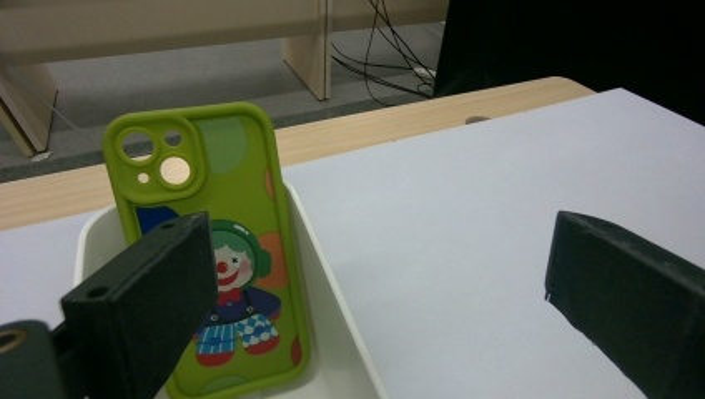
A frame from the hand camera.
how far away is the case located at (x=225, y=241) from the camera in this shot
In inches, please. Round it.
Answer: 7
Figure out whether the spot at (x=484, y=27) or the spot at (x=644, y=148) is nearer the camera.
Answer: spot at (x=644, y=148)
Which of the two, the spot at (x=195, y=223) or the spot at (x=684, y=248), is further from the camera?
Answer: spot at (x=684, y=248)
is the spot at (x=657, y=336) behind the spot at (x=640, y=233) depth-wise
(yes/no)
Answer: No
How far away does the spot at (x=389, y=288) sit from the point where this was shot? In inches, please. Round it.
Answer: 10
